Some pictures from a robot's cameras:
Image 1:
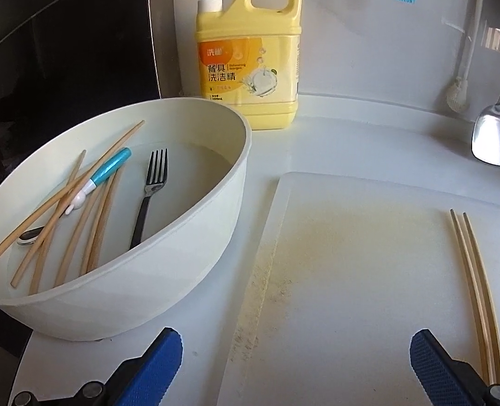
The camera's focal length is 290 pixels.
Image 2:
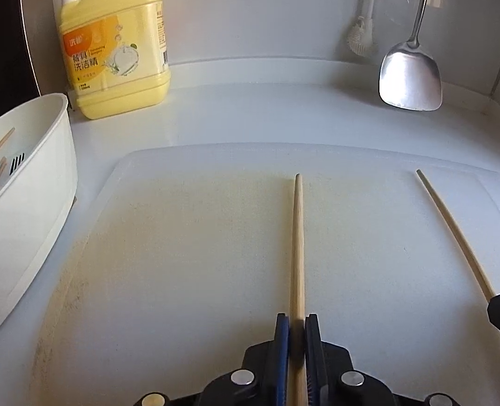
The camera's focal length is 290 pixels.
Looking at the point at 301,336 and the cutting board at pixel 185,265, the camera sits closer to the point at 301,336.
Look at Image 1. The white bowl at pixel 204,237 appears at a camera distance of 166 mm.
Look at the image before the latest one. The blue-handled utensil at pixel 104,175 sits 275 mm from the camera.
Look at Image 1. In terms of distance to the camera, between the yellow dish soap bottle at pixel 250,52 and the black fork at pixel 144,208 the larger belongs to the yellow dish soap bottle.
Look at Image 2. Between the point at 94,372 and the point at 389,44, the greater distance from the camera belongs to the point at 389,44.
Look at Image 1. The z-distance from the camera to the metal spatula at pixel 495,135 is 308 mm.
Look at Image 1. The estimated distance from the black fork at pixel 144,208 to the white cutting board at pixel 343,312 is 188 mm.
